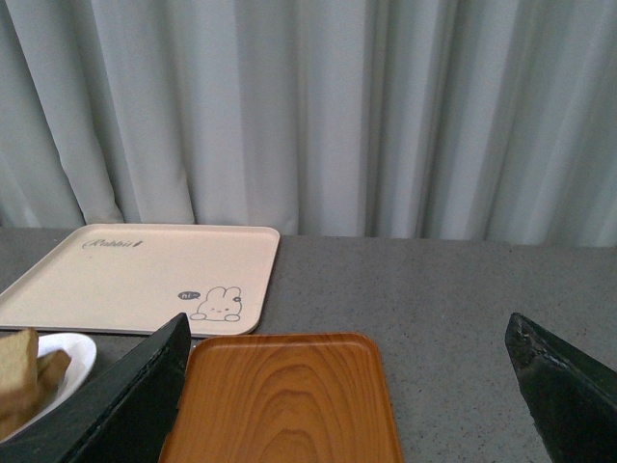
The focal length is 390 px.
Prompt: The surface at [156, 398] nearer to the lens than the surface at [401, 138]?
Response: Yep

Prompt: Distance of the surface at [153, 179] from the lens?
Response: 65.2 cm

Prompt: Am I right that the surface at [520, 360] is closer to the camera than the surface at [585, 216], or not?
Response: Yep

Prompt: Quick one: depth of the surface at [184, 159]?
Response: 65.7 cm

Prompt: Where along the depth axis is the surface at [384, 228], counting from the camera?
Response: 71.4 cm

